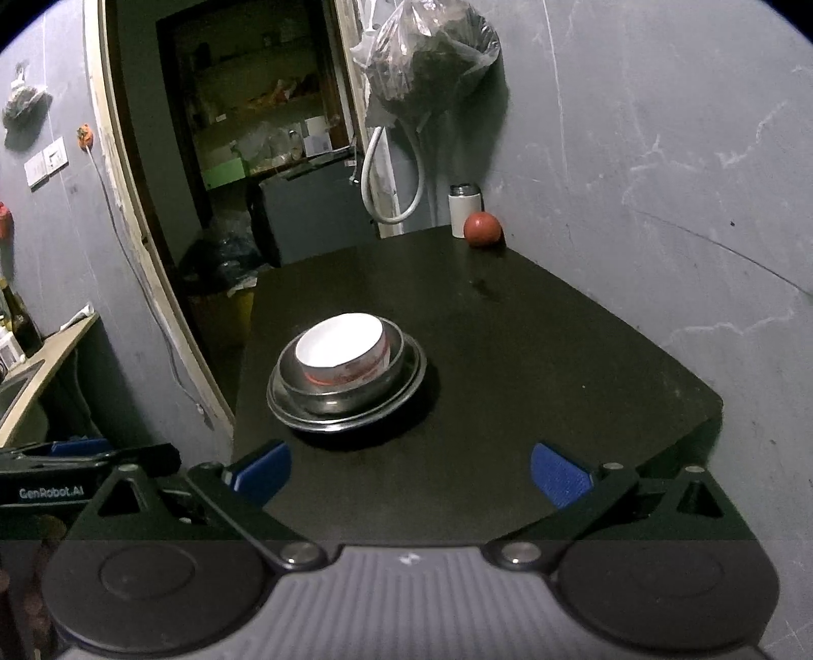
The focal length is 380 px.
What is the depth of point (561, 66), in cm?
37.2
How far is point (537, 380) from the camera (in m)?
0.38
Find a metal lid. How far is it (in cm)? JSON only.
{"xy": [461, 189], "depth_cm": 72.7}
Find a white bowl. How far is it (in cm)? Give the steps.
Location: (343, 349)
Opposite edges: (297, 358), (387, 341)
Apparent size = sqrt((387 - 297)^2 + (358 - 341)^2) = 92 px
Actual size ≈ 8.8 cm
Depth = focal length * actual size / apparent size = 380 * 8.8 / 92 = 36.3 cm
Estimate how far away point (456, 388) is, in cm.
39.1
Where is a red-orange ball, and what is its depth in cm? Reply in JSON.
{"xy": [481, 230], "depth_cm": 68.2}
